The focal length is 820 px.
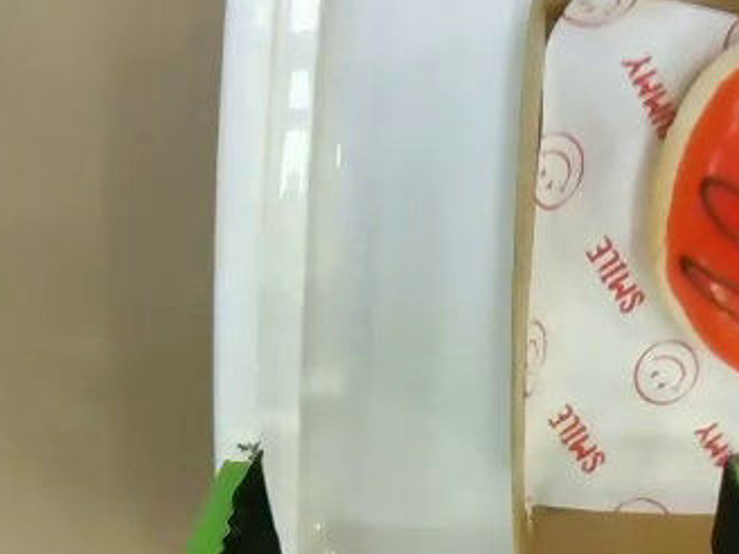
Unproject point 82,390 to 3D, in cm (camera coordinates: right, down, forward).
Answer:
(-7.7, 3.0, 20.9)

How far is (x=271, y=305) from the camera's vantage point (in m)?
0.178

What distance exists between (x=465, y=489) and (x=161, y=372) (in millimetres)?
84

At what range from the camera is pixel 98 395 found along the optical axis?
209 mm

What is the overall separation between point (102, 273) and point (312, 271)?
5.7cm

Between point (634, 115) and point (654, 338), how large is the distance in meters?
0.056

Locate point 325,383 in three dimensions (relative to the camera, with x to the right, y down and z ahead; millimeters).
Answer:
(-11, 26, 195)

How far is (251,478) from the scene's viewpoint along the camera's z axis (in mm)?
140

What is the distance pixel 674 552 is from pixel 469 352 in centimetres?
7.5

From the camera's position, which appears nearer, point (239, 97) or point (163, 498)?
point (239, 97)

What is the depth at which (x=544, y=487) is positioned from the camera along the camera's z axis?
0.204m

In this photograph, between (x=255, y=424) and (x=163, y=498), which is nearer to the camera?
(x=255, y=424)

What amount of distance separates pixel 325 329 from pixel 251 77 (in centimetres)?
6.2

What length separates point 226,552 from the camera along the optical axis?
12.3 cm

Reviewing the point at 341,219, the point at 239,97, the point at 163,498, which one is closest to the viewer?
the point at 239,97

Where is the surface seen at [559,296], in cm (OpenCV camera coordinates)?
(4.5, 0.5, 18.9)

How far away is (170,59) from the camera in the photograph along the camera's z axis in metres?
0.187

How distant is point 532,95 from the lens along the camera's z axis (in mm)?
172

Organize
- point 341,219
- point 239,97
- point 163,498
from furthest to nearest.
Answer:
point 163,498 > point 341,219 > point 239,97

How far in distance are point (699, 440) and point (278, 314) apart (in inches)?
4.52

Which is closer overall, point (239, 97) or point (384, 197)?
point (239, 97)

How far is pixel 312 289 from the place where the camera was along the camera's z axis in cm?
18.8

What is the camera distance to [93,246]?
0.199m
